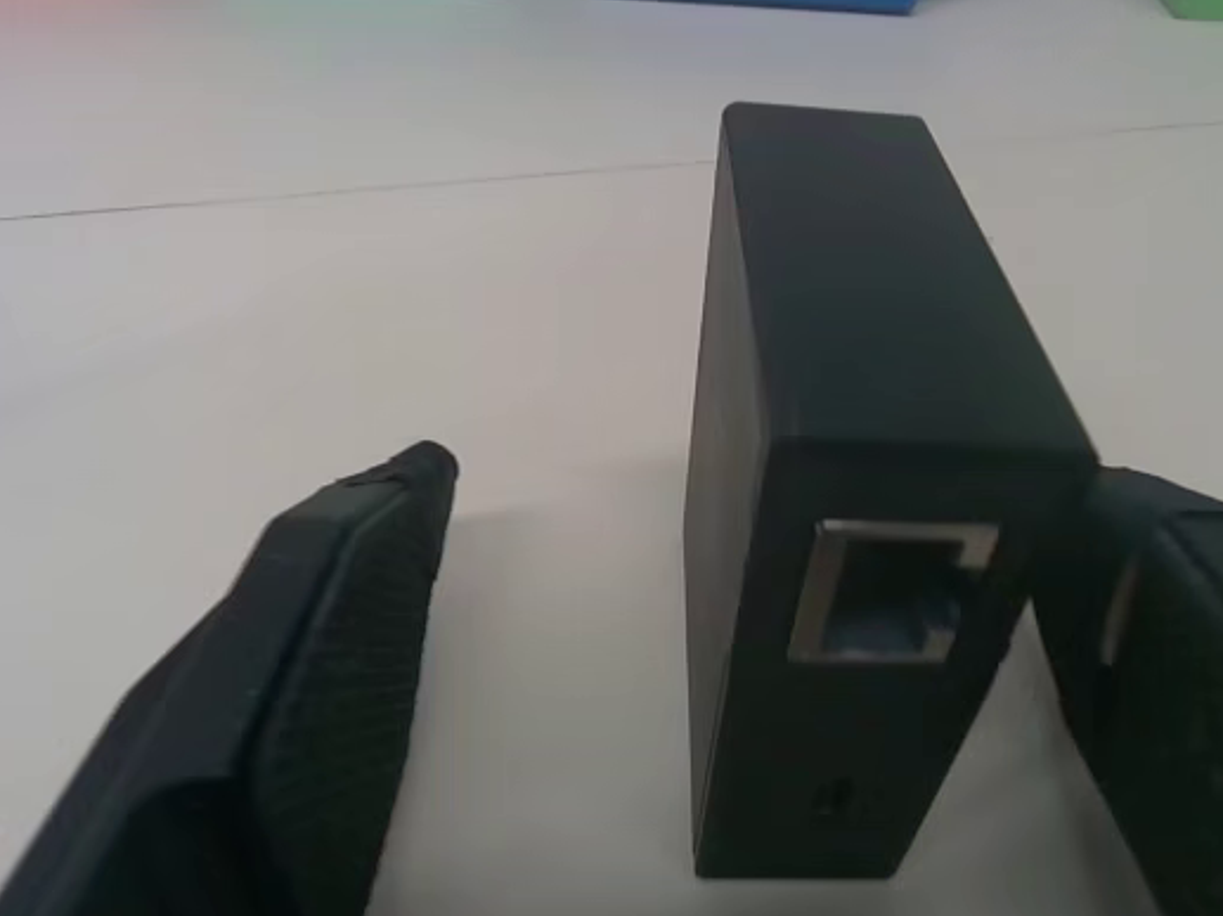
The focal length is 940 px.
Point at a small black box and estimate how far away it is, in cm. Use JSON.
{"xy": [890, 443], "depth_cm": 6.1}
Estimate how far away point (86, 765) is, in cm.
5.9
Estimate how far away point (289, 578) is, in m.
0.067
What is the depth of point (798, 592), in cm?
6.7
